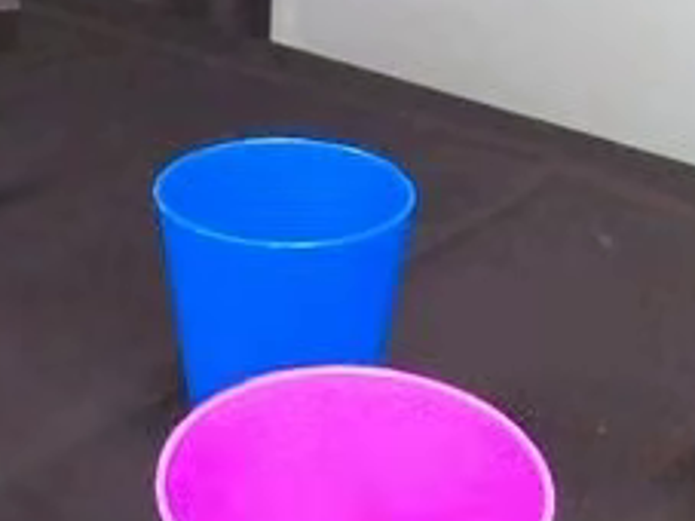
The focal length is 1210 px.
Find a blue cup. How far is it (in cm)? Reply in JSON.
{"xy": [249, 212], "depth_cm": 32.8}
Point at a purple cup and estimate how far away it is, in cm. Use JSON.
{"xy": [356, 513], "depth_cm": 23.5}
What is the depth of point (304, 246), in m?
0.267
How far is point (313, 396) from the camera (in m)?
0.224
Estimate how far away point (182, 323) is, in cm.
30.4
